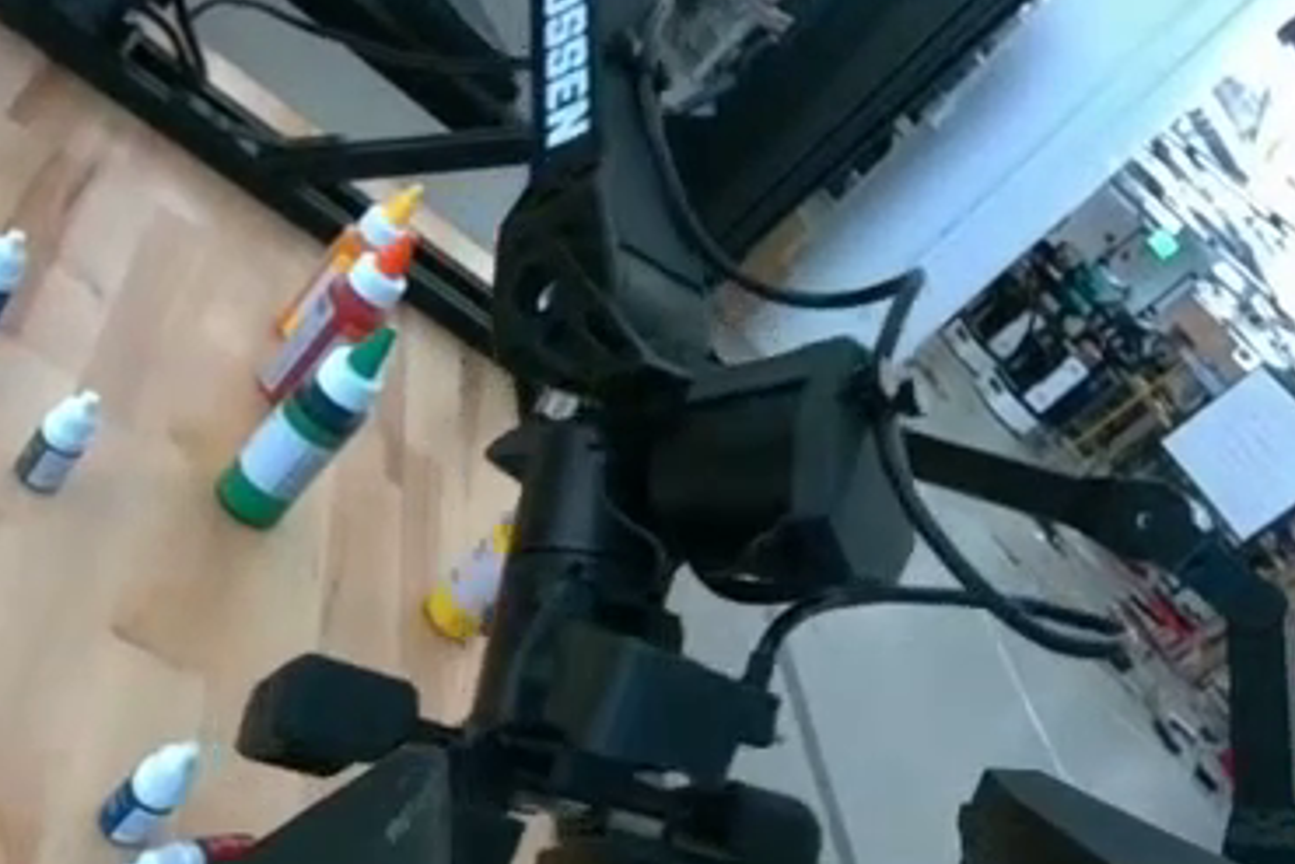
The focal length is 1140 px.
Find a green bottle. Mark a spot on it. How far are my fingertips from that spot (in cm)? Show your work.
Where the fingertips would meet: pixel (720, 804), depth: about 11.0 cm
Green bottle: pixel (313, 421), depth: about 48.8 cm
Forward = object depth - fingertip depth = 48.8 - 11.0 = 37.8 cm
Right of the fingertips: about -14.0 cm
Down from the fingertips: about -9.9 cm
Total distance = sqrt(forward^2 + right^2 + down^2) = sqrt(37.8^2 + (-14.0)^2 + (-9.9)^2) = 41.5 cm
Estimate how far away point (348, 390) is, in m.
0.48
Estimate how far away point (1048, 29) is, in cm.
337.5
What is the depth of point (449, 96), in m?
1.03
